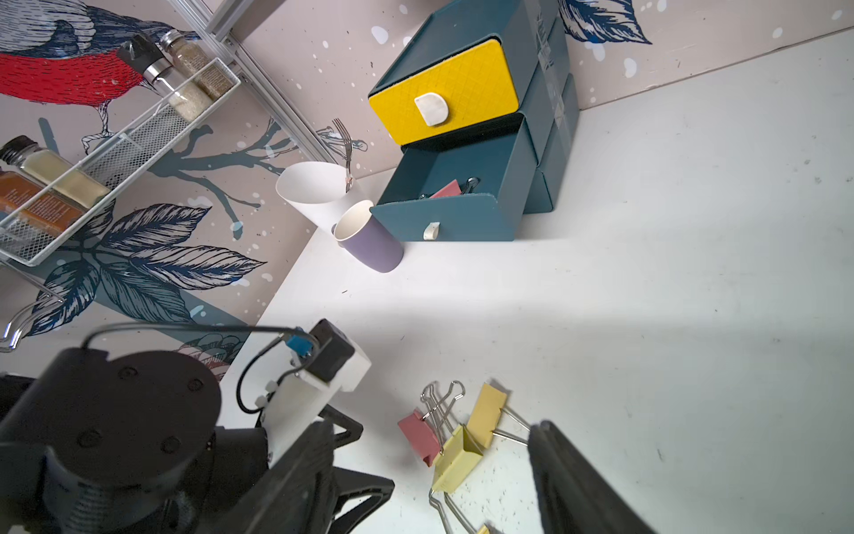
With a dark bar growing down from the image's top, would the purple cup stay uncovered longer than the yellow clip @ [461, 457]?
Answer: No
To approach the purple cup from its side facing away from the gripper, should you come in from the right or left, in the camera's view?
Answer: Left
